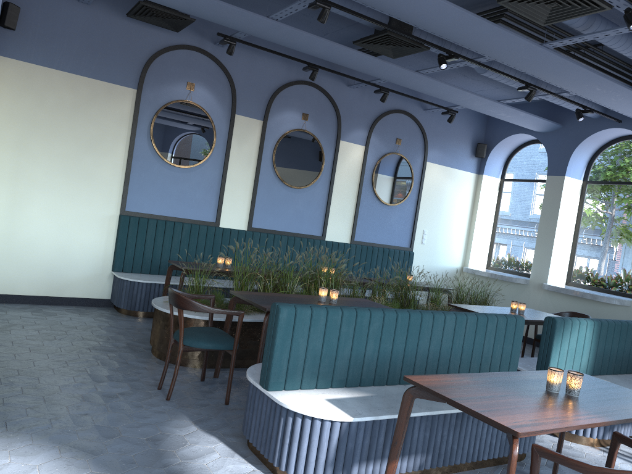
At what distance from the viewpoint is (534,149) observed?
954 cm

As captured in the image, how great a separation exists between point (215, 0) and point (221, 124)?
2.01 m

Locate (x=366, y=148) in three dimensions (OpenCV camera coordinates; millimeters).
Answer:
(781, -1375, 8495)

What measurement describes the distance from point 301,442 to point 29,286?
4647 mm

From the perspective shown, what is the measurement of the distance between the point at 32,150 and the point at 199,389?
3626 millimetres

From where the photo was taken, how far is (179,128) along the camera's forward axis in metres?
6.95

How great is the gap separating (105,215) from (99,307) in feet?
3.69

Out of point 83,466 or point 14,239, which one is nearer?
point 83,466

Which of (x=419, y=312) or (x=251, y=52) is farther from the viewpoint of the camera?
(x=251, y=52)

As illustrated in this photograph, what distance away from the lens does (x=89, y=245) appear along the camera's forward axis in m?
6.55

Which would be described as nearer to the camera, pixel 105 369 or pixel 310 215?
pixel 105 369

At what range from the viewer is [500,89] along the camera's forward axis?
8.60 m

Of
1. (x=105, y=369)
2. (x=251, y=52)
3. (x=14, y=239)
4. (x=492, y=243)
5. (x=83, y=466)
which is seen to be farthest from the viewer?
(x=492, y=243)

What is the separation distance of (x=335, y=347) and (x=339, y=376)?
19 centimetres

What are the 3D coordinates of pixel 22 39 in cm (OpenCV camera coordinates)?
(-320, -215, 596)

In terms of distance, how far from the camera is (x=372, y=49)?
20.4ft

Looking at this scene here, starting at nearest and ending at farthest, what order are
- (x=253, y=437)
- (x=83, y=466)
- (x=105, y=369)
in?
(x=83, y=466)
(x=253, y=437)
(x=105, y=369)

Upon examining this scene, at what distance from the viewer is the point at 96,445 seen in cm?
313

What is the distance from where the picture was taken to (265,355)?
10.5ft

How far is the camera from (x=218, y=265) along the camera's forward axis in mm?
6156

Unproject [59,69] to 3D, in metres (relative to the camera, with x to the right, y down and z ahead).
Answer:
(-2.89, -1.89, 6.18)

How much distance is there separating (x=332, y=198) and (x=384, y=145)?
1276 mm

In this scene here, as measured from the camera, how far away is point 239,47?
7.26 metres
